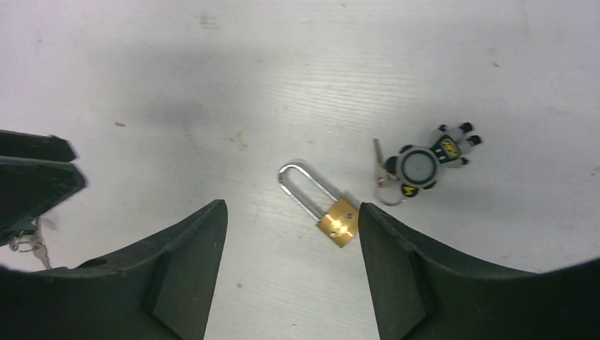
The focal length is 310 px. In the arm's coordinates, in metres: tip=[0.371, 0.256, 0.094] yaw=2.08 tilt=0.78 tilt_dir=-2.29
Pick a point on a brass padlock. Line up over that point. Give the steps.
Brass padlock: at (336, 221)
Where the gripper would land: (329, 177)
Gap right in the image ≈ 0.007 m
Gap up in the image ≈ -0.031 m
Image right, in the arm's axes = (cos(yaw), sin(yaw)) = (cos(2.08), sin(2.08)) = (-0.487, 0.873)
Image up, in the arm's axes = (-sin(yaw), cos(yaw)) = (-0.873, -0.487)
Move = gap right × image right + gap up × image up = 0.007 × (-0.487, 0.873) + (-0.031) × (-0.873, -0.487) = (0.024, 0.021) m
Goal = tip + move = (0.371, 0.256) + (0.024, 0.021) = (0.395, 0.277) m
Distance to move = √(0.024² + 0.021²) = 0.032 m
Lined up to begin with (within 0.02 m)? 0.032 ≥ 0.02, so no
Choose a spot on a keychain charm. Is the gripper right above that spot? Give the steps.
Keychain charm: at (411, 168)
Where the gripper would land: (329, 177)
Gap right in the image ≈ 0.057 m
Gap up in the image ≈ 0.013 m
Image right, in the arm's axes = (cos(yaw), sin(yaw)) = (cos(2.08), sin(2.08)) = (-0.487, 0.873)
Image up, in the arm's axes = (-sin(yaw), cos(yaw)) = (-0.873, -0.487)
Move = gap right × image right + gap up × image up = 0.057 × (-0.487, 0.873) + 0.013 × (-0.873, -0.487) = (-0.039, 0.043) m
Goal = tip + move = (0.371, 0.256) + (-0.039, 0.043) = (0.332, 0.299) m
Distance to move = √((-0.039)² + 0.043²) = 0.058 m
Lined up (within 0.02 m)? 0.058 ≥ 0.02, so no
